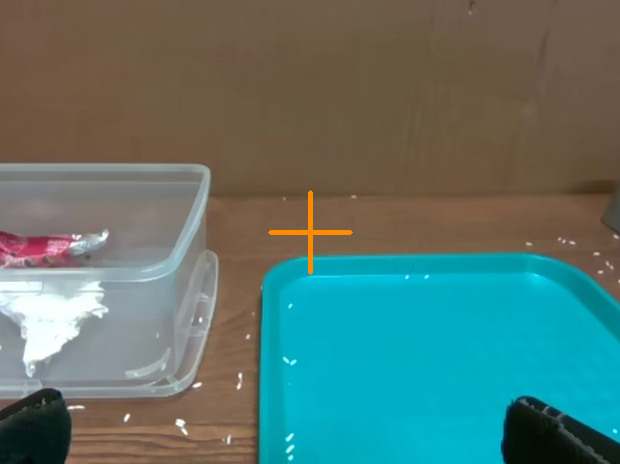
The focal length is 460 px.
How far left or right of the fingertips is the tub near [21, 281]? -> Left: 15.1 cm
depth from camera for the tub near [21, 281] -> Roughly 25.7 cm
